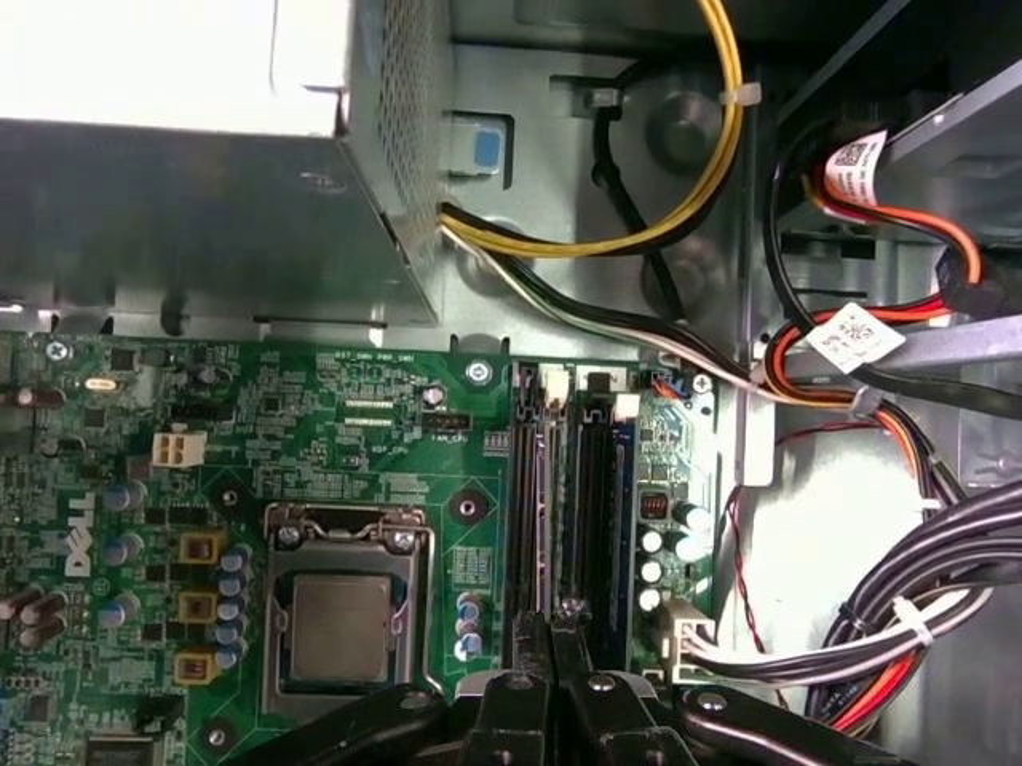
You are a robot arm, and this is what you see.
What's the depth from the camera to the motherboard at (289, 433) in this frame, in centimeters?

20.1 centimeters

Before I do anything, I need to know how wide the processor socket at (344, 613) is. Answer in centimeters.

3.0 centimeters

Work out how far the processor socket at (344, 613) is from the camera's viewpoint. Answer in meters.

0.194 meters

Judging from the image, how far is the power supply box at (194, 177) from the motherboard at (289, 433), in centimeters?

13.5 centimeters

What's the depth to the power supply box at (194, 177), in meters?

0.076 meters

